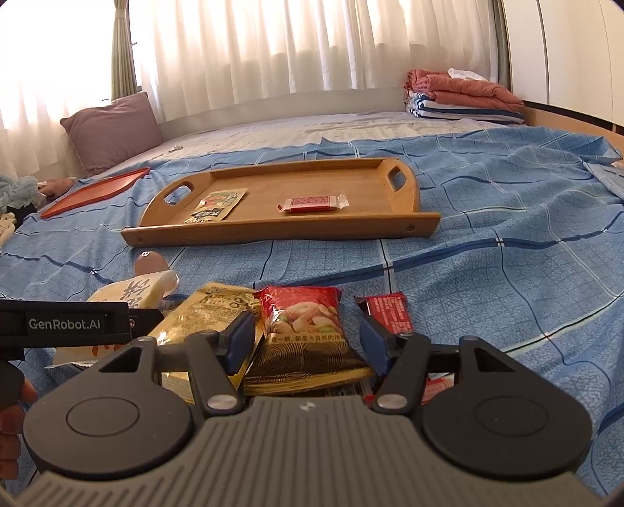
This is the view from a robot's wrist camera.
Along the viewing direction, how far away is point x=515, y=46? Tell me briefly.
I'd estimate 91.7 cm.

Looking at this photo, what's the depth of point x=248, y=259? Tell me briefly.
Somewhere near 27.3 cm.

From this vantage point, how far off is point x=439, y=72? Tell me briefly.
The camera is 125.8 cm from point x=439, y=72.

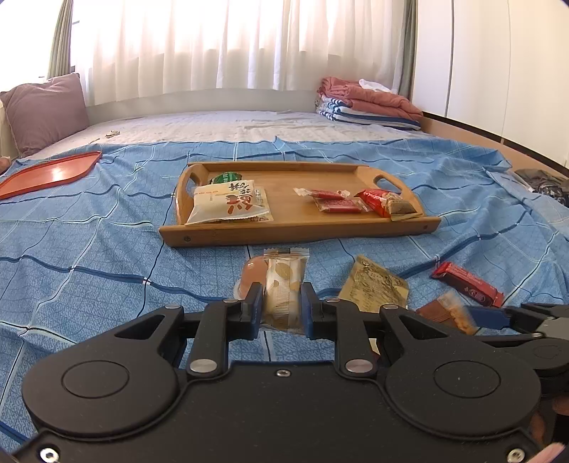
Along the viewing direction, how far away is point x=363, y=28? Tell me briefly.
I'd estimate 136.3 cm.

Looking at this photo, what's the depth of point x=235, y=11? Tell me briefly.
Somewhere near 117.1 cm.

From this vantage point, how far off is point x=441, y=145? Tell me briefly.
The camera is 85.0 cm from point x=441, y=145.

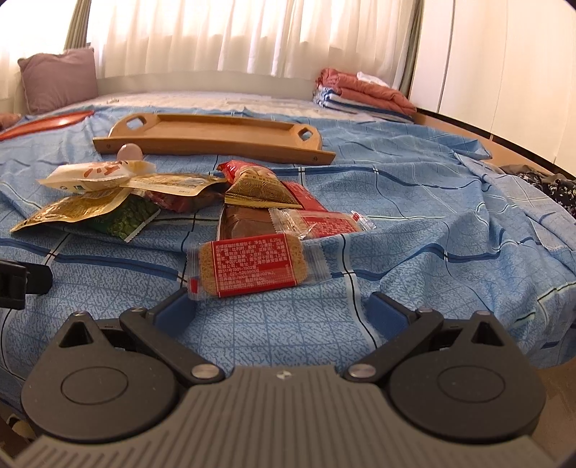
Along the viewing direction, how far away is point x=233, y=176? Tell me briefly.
I'd estimate 24.0 cm.

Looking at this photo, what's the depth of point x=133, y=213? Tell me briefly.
Somewhere near 17.5 cm.

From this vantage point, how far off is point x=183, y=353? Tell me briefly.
The camera is 6.2 cm from point x=183, y=353.

